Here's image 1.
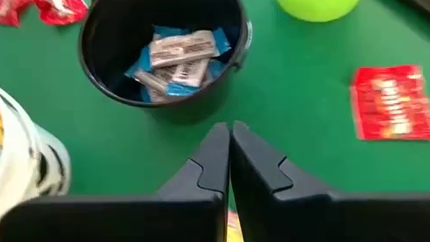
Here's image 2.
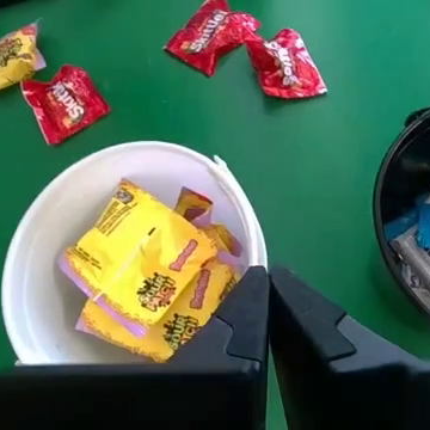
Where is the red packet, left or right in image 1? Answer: Right.
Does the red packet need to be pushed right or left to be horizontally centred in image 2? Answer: Right.
